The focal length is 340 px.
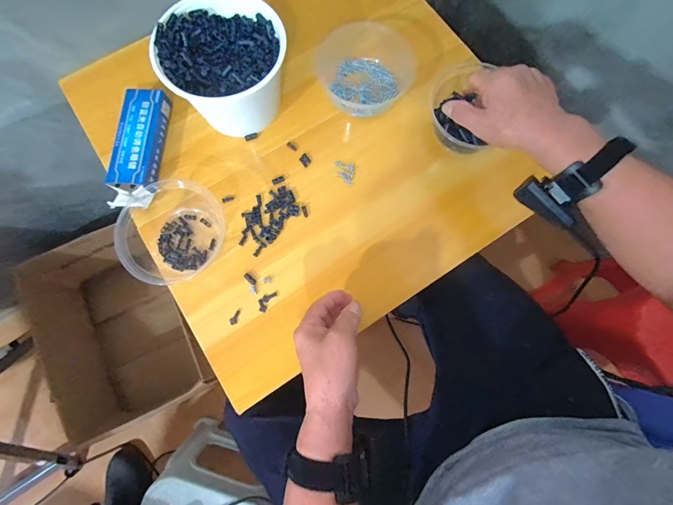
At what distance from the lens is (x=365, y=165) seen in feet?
1.660

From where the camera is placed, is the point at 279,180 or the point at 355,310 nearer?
the point at 355,310

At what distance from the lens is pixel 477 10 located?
80.8cm

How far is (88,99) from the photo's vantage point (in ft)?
1.757

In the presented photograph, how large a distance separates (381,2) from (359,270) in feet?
1.495

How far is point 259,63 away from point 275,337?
360 mm

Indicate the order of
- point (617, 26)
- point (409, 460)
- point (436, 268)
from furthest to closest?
point (617, 26) → point (436, 268) → point (409, 460)

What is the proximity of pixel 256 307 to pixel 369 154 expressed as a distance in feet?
0.911

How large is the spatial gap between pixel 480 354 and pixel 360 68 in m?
0.476

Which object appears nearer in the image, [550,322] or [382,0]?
[550,322]

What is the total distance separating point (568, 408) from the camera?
42.4cm

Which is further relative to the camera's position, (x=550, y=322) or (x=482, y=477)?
(x=550, y=322)

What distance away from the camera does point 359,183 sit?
503 mm

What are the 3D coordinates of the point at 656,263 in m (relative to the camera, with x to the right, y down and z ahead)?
(0.299, 0.010, 0.313)

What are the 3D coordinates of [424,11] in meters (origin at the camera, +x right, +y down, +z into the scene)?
(0.147, -0.401, 0.560)

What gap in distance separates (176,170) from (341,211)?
255 millimetres

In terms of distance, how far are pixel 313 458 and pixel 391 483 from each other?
8.11 inches

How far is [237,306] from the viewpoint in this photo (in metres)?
0.461

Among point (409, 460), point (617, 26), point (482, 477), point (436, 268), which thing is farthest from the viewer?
point (617, 26)

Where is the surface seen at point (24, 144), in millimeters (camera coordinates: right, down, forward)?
(-559, -193, 601)

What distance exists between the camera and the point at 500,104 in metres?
0.364

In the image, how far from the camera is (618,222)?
32.8 centimetres

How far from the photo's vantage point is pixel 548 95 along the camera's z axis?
35.8cm
